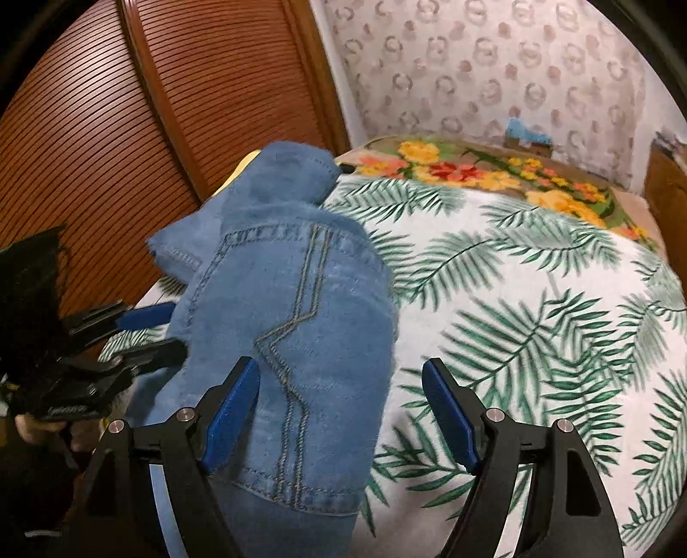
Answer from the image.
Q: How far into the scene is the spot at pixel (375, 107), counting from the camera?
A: 1665 mm
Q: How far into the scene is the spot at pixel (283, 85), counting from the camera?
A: 897 mm
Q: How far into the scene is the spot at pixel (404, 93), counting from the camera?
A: 1474 mm
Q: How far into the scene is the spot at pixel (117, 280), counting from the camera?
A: 627 mm
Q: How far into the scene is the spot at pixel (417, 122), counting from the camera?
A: 1563 mm
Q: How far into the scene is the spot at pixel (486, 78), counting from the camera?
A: 1086 mm
